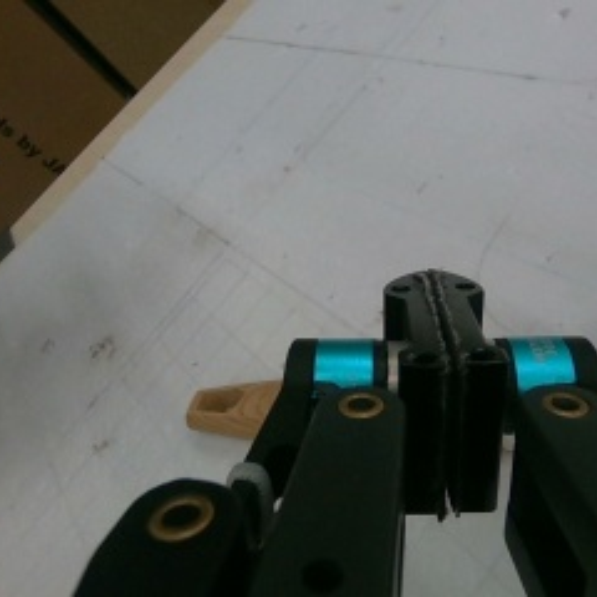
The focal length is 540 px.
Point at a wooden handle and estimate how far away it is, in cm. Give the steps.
Location: (227, 409)
Edges: (233, 386), (233, 436)
Size in pixels = 436 − 386 = 50 px
Actual size ≈ 1.8 cm
Distance = focal length × actual size / size in pixels = 540 × 1.8 / 50 = 19.4 cm
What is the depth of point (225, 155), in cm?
31.1
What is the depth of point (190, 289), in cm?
25.7
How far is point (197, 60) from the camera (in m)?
0.407
